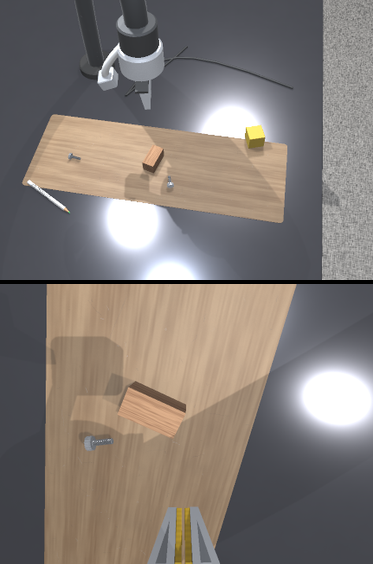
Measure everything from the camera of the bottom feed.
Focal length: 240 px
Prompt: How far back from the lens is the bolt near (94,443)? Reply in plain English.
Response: The depth of the bolt near (94,443) is 23.8 cm.

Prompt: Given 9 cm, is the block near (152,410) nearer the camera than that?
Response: Nope.

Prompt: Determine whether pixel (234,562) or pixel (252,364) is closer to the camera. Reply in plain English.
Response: Of pixel (234,562) and pixel (252,364), nearest the camera position is pixel (252,364).

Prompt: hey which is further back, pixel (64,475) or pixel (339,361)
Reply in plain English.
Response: Between pixel (64,475) and pixel (339,361), the one lying at greater depth is pixel (64,475).

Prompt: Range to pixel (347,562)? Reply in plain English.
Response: The depth at pixel (347,562) is 30.2 cm.

